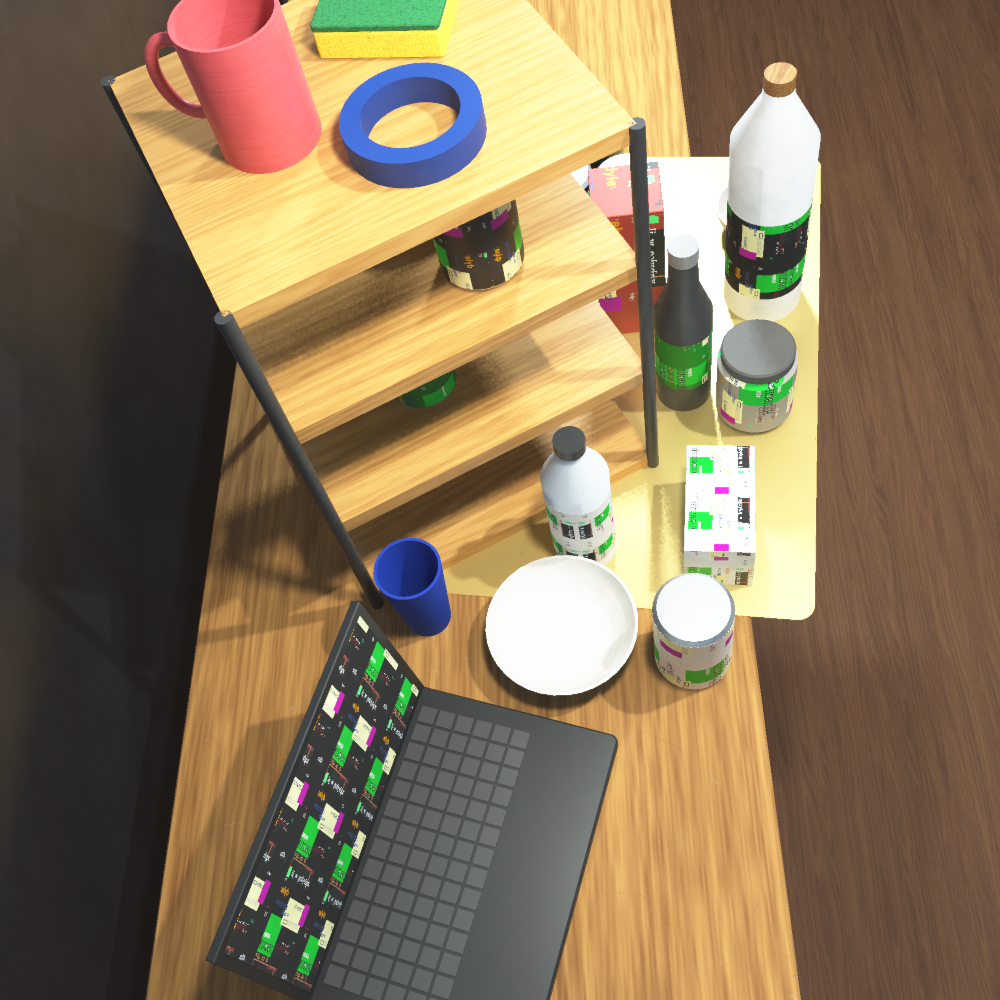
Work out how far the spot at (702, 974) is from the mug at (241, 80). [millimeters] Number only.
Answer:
799
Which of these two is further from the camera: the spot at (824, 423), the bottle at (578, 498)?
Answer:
spot at (824, 423)
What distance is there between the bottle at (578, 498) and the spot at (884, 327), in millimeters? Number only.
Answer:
1349
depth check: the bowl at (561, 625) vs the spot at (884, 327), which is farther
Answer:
spot at (884, 327)
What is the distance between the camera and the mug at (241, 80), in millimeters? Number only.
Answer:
792
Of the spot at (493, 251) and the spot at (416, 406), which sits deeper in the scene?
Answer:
spot at (416, 406)
